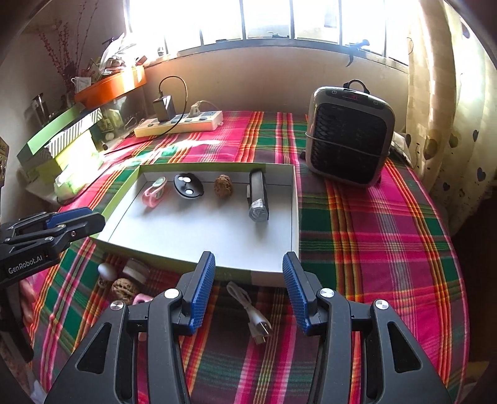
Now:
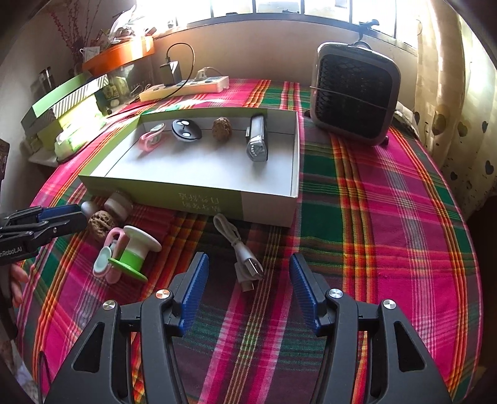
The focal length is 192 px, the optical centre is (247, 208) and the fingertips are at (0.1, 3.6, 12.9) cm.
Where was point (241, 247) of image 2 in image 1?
[254, 312]
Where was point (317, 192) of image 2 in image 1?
[315, 250]
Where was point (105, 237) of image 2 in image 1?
[130, 303]
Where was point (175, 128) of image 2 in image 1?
[177, 184]
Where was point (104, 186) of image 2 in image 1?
[118, 251]
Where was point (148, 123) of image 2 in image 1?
[148, 173]
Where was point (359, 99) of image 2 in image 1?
[353, 148]
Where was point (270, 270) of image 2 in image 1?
[276, 325]
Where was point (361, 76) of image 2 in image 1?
[355, 125]
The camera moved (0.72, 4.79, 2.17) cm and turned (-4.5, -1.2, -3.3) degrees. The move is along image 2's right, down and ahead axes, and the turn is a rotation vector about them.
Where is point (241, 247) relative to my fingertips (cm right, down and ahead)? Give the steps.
Same point in image 1: (254, 312)
Lens distortion: too large to triangulate
Depth ≈ 12.3 cm
Right of the camera = (x - centre x) · depth / focal length = (241 - 247) · 12.3 / 192 = -0.4 cm
Down from the camera = (y - centre y) · depth / focal length = (247 - 208) · 12.3 / 192 = 2.5 cm
Offset = (right, down, depth) - fingertips = (-0.4, 2.5, 12.3) - (0.1, 3.6, 12.9) = (-0.5, -1.1, -0.6) cm
Would the fingertips close on that exact spot? maybe
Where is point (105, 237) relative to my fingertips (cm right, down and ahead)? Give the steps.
Same point in image 1: (130, 303)
Lens distortion: too large to triangulate
Depth ≈ 12.8 cm
Right of the camera ≈ -12.0 cm
Down from the camera ≈ 2.4 cm
Offset = (right, down, depth) - fingertips = (-12.0, 2.4, 12.8) - (0.1, 3.6, 12.9) = (-12.1, -1.2, -0.1) cm
Would the fingertips close on that exact spot? no
